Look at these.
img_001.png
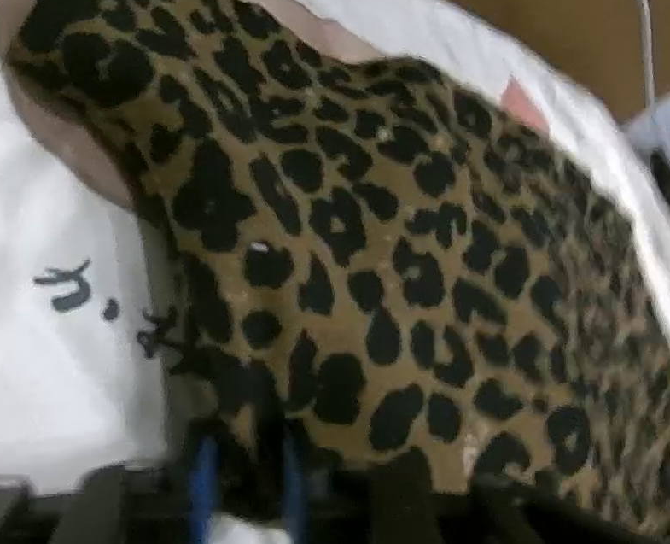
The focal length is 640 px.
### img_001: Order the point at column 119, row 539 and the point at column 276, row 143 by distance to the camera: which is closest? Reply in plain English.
Between the point at column 119, row 539 and the point at column 276, row 143, the one more in the foreground is the point at column 119, row 539.

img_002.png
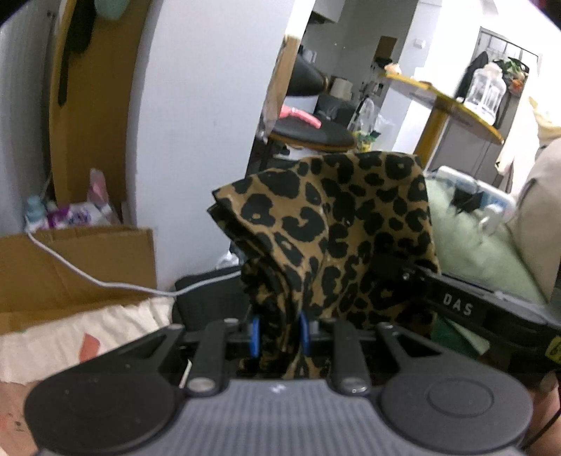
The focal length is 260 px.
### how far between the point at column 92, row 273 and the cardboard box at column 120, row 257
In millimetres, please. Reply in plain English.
distance from the point at column 92, row 273 to the cardboard box at column 120, row 257 is roughly 74 millimetres

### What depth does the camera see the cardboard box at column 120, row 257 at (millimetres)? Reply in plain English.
The range from the camera to the cardboard box at column 120, row 257 is 442 millimetres.

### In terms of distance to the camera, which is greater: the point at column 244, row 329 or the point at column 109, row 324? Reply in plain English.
Given the point at column 244, row 329 and the point at column 109, row 324, the farther one from the lens is the point at column 109, row 324.

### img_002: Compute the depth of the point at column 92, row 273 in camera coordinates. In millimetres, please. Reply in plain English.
From the lens, the point at column 92, row 273 is about 419 millimetres away.

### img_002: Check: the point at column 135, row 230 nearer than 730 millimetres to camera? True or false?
true

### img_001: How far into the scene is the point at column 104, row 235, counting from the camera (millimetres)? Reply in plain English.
The camera is separated from the point at column 104, row 235 by 165 millimetres.

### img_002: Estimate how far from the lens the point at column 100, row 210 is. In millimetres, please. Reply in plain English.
Measured from the camera, the point at column 100, row 210 is 444 millimetres away.

